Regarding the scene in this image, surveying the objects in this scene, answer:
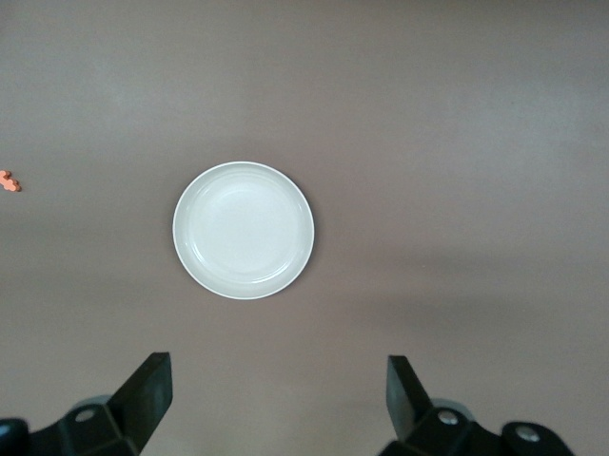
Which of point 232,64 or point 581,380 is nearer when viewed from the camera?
point 232,64

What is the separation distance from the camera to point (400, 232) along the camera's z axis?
0.547 meters

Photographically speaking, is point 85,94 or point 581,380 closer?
point 85,94

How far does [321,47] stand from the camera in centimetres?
49.9

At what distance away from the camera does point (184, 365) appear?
1.909 feet

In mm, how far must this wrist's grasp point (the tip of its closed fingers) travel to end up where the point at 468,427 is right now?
84

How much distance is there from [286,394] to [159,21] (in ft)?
1.907

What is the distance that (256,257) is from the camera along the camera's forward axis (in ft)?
1.793

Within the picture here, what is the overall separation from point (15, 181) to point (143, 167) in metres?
0.184

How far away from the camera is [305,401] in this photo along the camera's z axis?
595 mm

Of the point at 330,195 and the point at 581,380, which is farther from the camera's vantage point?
the point at 581,380

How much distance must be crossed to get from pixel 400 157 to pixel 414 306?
229 mm

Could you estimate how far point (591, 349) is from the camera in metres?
0.585

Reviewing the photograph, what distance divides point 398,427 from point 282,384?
498 mm

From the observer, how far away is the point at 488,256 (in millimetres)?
556

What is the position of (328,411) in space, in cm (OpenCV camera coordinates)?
(3.6, 29.9, 59.9)

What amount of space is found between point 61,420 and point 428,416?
0.344 feet

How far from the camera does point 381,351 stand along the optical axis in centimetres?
58.1

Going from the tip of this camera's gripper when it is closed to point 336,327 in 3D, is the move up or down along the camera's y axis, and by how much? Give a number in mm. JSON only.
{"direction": "down", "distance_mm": 93}

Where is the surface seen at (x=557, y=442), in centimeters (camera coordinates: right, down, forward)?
(6.5, 5.5, 9.4)

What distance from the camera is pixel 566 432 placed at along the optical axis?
0.608 m

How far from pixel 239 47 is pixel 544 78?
0.426m

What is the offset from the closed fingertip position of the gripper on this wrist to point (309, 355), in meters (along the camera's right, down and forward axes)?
(0.015, 0.140, 0.417)

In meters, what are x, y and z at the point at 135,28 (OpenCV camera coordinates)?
(-0.231, -0.271, 0.491)

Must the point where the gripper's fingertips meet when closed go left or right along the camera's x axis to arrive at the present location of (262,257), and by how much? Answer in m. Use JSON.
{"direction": "left", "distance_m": 0.055}
